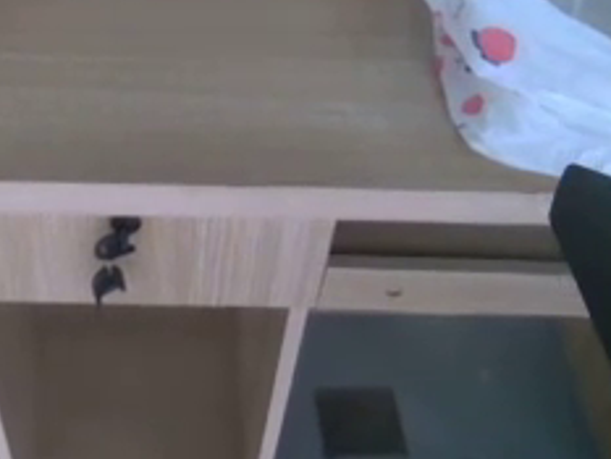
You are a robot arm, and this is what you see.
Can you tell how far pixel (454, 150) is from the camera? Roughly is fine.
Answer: 607 mm
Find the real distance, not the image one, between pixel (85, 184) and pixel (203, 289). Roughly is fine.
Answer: 147 mm
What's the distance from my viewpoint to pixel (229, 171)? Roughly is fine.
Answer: 563 mm
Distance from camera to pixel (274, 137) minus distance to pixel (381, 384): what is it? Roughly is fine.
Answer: -648 mm
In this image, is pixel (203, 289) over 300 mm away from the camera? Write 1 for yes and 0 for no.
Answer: 1
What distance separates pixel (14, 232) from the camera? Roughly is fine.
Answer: 569 mm
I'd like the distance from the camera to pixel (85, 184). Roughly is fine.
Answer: 536 mm
